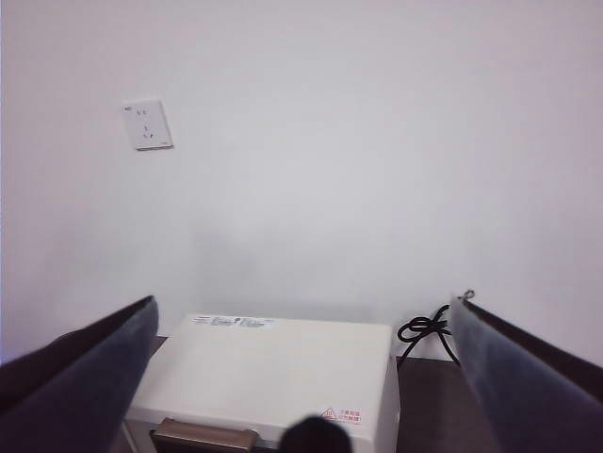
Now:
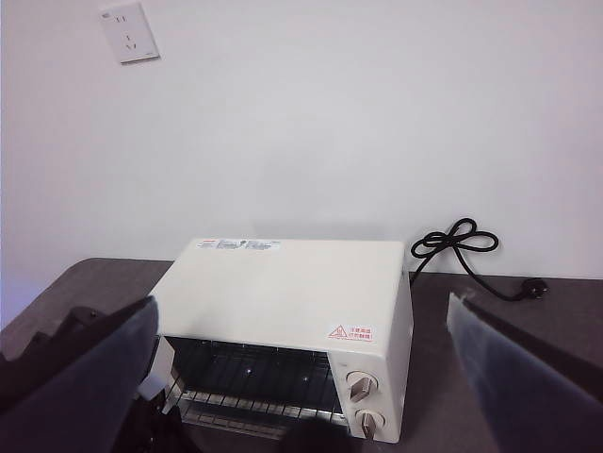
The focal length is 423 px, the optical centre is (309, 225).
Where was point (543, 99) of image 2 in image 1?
[514, 201]
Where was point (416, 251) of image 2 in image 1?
[403, 335]
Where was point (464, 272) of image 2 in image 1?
[449, 358]
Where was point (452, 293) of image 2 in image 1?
[438, 380]
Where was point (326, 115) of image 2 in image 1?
[321, 204]
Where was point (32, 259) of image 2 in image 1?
[17, 328]
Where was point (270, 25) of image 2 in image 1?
[275, 127]
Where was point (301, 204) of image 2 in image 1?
[294, 284]
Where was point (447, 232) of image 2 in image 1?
[431, 317]
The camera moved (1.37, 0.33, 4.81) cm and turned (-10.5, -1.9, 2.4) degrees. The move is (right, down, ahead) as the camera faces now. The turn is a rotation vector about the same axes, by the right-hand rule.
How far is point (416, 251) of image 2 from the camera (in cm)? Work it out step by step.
In image 1: (403, 335)
Lens distortion: small
With the camera's turn undone = (403, 335) rotated by (10.5, 1.9, -2.4) degrees = (418, 252)
Parallax in x = 418 − 416 = 2 px, too small to triangulate
Depth ≈ 79.5 cm
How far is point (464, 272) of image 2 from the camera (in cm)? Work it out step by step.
In image 1: (449, 358)
Lens distortion: small
With the camera's turn undone = (449, 358) rotated by (10.5, 1.9, -2.4) degrees = (463, 272)
Parallax in x = 463 − 464 = -1 px, too small to triangulate
Depth ≈ 82.4 cm
